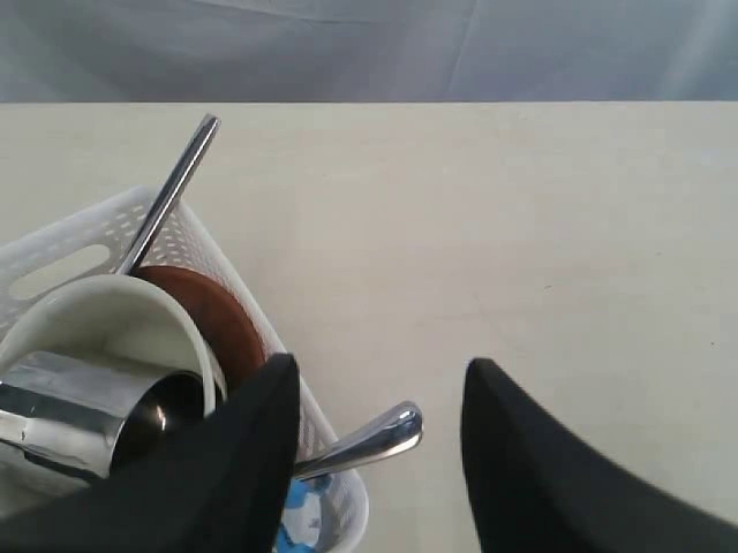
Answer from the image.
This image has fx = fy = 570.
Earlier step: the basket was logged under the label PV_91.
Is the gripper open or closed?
The gripper is open.
Tell me whether the brown plate seen at (x=213, y=324) is left or right of the end effector. Use a full sentence.
To center on the brown plate seen at (x=213, y=324), the arm must translate left.
How far is the brown plate seen at (x=213, y=324) beyond where the jaws currently end, along the gripper axis? Measure in mm. Use a full sentence.
The forward offset of the brown plate seen at (x=213, y=324) from the gripper's fingertips along the approach axis is 162 millimeters.
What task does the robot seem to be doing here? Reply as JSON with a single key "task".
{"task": "handling metal utensils and dishes in a basket"}
Figure out the three-component gripper-frame offset to the steel handle seen at (x=369, y=440). Measure in mm. Use a full sentence.
The move that takes the tool tip to the steel handle seen at (x=369, y=440), in its own frame, is 0 millimeters to the left, 70 millimeters down and 79 millimeters forward.
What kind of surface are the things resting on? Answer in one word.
Table
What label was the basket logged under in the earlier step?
It was PV_91.
